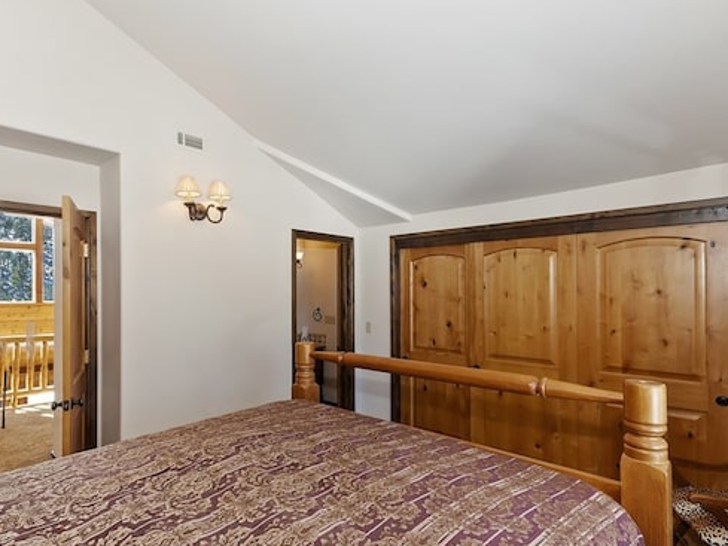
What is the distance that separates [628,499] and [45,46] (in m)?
3.50

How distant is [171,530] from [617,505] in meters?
1.24

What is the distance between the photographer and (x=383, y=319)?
13.7 ft

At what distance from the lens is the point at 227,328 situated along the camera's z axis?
128 inches

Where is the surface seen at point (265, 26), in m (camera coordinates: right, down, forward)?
(-0.55, -1.36, 2.36)

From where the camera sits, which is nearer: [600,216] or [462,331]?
[600,216]

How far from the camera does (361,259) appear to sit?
172 inches

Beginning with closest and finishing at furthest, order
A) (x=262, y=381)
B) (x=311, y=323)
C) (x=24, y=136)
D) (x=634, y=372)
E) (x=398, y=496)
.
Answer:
(x=398, y=496)
(x=24, y=136)
(x=634, y=372)
(x=262, y=381)
(x=311, y=323)

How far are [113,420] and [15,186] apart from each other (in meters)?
1.64

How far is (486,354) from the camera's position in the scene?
3490mm

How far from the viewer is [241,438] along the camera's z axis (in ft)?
5.52

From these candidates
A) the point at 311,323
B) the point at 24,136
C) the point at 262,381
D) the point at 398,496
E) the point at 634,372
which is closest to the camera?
the point at 398,496

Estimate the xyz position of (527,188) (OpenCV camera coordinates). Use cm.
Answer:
(116, -60, 313)

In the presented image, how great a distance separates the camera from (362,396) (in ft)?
14.1

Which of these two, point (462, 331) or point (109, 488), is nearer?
point (109, 488)

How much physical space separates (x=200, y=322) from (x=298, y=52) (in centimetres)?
194

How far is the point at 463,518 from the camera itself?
1.10 meters

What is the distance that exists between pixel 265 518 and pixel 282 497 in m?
0.12

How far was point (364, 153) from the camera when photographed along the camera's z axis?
319 cm

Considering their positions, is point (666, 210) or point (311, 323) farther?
point (311, 323)

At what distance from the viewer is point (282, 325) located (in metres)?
3.61

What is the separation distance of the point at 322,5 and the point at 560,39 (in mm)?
1127

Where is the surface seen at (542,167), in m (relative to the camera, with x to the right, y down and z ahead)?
(1.15, -0.68, 2.84)
